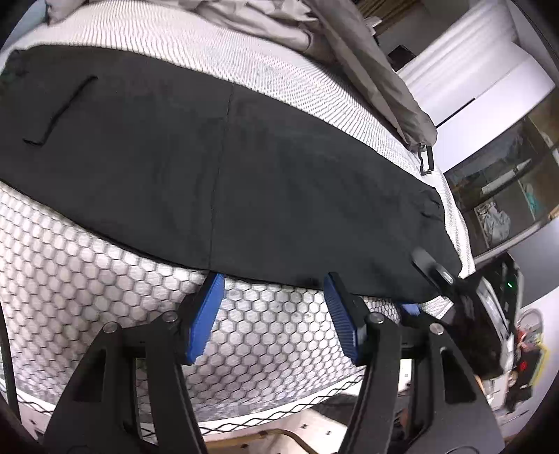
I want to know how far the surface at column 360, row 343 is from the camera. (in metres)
~0.067 metres.
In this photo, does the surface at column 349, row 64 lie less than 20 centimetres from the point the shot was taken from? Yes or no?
No.
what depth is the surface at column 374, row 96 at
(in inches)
~19.2 inches.
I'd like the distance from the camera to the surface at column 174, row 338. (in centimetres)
~6.5 centimetres.
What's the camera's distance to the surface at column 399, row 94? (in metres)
~0.512 metres.
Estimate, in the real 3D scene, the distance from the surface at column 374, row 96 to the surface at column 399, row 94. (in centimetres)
~12.8 centimetres.
